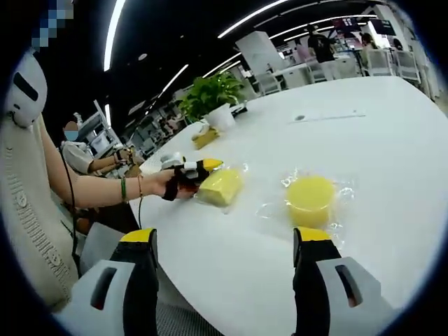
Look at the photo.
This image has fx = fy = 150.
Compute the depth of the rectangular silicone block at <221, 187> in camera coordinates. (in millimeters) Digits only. 309
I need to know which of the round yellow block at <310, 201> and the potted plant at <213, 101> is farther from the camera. potted plant
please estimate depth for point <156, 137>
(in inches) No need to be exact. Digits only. 204
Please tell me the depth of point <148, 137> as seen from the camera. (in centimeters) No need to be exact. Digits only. 509
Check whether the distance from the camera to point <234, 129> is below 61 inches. Yes.
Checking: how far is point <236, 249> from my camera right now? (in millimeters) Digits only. 215
